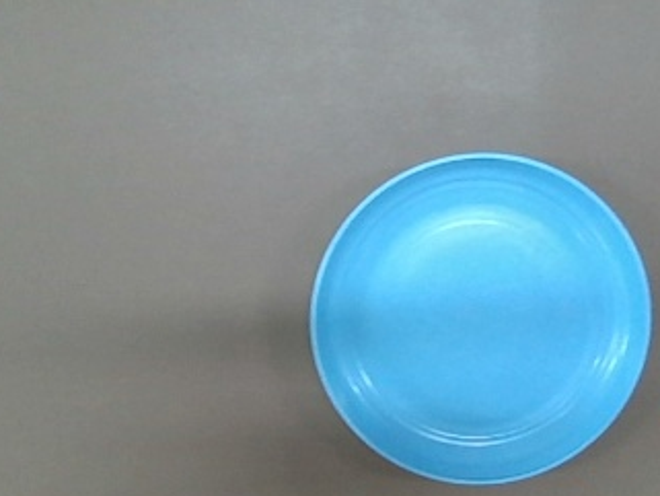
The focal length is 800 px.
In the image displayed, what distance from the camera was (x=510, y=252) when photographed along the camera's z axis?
470 millimetres

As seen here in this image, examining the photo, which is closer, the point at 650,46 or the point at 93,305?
the point at 650,46

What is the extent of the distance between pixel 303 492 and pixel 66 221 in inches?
8.70

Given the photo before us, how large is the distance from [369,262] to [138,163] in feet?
0.486

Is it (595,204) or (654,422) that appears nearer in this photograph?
(595,204)

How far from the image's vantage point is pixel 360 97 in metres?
0.472

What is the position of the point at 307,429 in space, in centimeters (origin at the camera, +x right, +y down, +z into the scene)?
(-1.4, 11.3, 49.3)

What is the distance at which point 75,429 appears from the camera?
0.501m

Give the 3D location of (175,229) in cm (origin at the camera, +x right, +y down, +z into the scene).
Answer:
(-9.2, -1.0, 48.5)

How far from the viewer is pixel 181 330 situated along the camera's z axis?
1.612 feet

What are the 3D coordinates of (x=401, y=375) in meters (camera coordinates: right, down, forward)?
(0.044, 0.078, 0.479)

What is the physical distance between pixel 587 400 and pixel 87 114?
0.342m

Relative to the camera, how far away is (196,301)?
0.489m

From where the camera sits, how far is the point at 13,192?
0.489 meters

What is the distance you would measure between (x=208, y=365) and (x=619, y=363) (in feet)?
0.815

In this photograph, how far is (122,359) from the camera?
49.5 centimetres

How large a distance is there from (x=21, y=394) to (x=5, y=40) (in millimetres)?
212

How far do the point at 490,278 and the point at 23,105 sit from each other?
0.963 feet

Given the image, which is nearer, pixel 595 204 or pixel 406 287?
pixel 595 204

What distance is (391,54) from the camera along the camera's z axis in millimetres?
468

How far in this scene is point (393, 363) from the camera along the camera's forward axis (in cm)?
47.8
